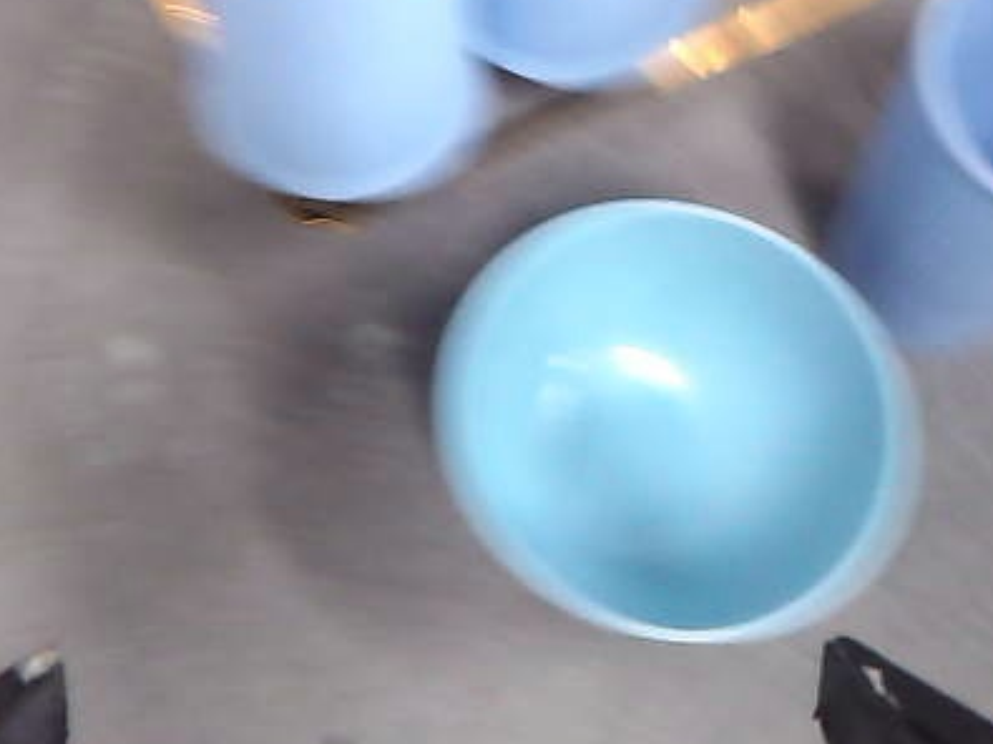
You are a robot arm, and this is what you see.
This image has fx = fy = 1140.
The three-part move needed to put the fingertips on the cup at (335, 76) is 3 centimeters to the left, 5 centimeters up and 20 centimeters forward.
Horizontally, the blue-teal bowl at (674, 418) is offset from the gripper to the right.
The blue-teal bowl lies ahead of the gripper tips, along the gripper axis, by 22 centimeters.
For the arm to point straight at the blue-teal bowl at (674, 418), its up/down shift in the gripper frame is 5 centimeters down.
